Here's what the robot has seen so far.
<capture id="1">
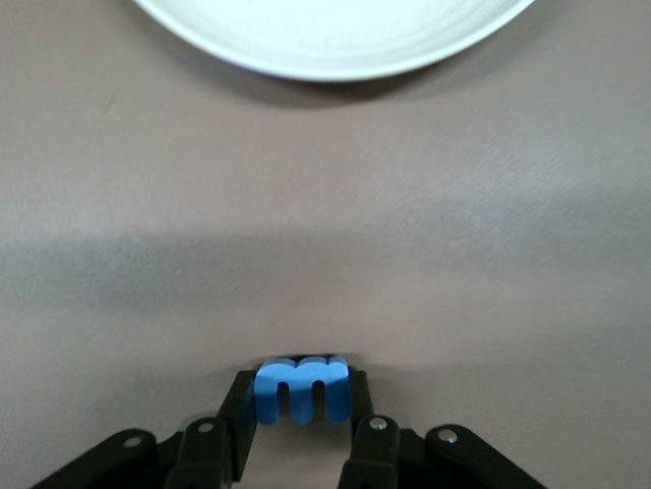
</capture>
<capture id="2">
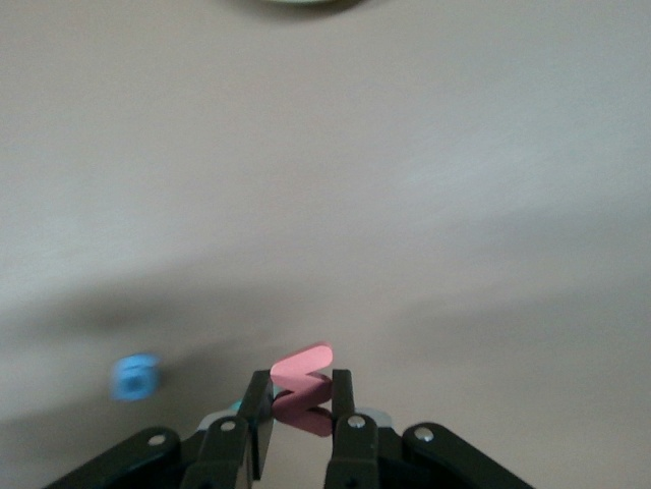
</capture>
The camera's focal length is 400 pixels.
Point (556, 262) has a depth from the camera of 28.4 centimeters.
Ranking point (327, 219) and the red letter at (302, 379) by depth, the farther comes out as point (327, 219).
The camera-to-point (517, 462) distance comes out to 28.8 centimeters.
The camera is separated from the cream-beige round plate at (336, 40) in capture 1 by 15.4 centimeters.
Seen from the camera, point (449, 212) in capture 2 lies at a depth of 28.5 centimeters.
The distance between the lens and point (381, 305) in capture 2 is 28.6 centimeters.
